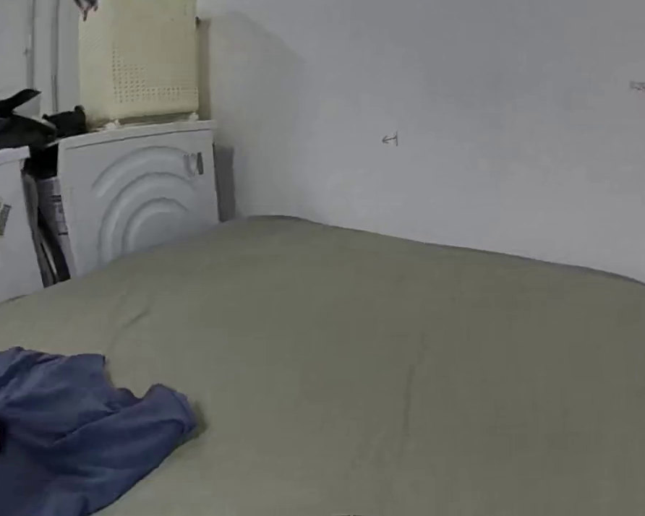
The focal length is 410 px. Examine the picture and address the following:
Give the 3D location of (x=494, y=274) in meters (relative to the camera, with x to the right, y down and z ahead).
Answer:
(0.345, 0.024, 0.784)

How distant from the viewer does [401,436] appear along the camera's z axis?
336 mm

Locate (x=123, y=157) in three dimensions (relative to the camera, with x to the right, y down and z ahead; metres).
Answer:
(-0.559, -0.303, 1.076)

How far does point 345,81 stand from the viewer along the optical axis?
1179mm

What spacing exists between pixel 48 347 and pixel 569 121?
3.773ft

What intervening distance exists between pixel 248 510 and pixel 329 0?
1321 mm

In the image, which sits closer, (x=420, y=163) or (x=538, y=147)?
(x=538, y=147)

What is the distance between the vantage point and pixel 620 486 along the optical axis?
244mm

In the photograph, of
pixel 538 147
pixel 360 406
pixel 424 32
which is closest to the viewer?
pixel 360 406

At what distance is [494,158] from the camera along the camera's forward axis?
981 mm

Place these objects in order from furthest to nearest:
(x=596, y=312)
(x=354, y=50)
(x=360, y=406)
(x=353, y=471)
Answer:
1. (x=354, y=50)
2. (x=596, y=312)
3. (x=360, y=406)
4. (x=353, y=471)

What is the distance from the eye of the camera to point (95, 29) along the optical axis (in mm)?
1121

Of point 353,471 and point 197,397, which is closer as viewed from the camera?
point 353,471

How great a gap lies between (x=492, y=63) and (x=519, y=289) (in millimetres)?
606

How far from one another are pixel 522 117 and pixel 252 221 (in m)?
0.83

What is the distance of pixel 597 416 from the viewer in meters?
0.34

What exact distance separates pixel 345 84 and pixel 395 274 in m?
0.69

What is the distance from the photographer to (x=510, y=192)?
0.97 metres

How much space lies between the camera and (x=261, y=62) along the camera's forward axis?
133.3 centimetres

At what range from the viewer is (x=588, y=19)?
0.76 metres

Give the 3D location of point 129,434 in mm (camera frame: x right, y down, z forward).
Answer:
(-179, 151, 322)

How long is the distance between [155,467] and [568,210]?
100.0 cm

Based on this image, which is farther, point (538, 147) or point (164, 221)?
point (164, 221)
